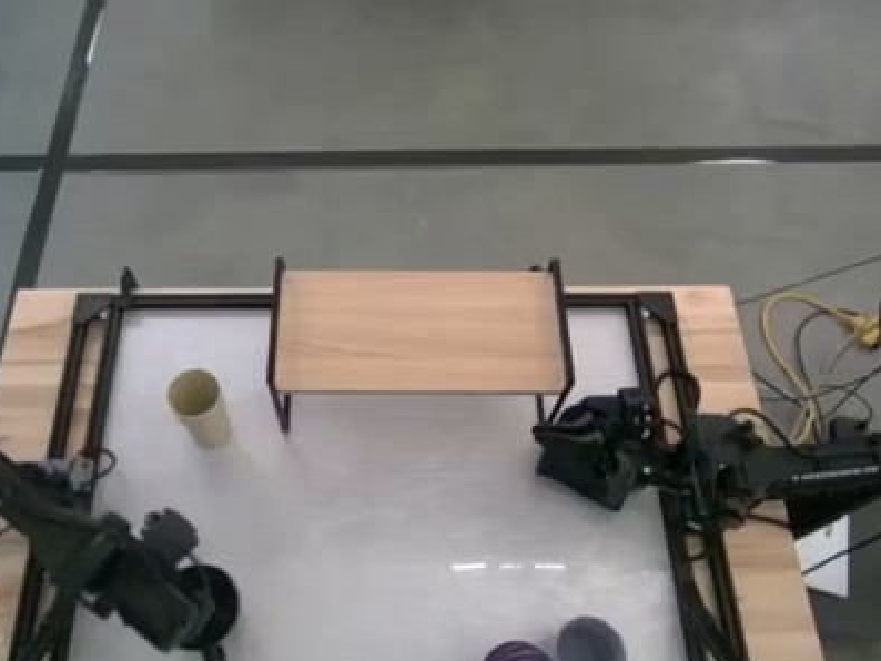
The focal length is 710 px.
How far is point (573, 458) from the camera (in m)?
0.842
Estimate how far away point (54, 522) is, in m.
0.674
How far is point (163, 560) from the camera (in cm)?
81.5
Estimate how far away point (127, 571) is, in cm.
71.7
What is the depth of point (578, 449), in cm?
83.8
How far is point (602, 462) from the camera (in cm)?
81.6
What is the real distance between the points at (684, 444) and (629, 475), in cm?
8.8
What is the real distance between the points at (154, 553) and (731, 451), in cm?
65.3
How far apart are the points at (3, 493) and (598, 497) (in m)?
0.617
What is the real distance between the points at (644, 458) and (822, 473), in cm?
20.1
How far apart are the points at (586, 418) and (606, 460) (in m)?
0.072
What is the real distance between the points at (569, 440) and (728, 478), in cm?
18.4
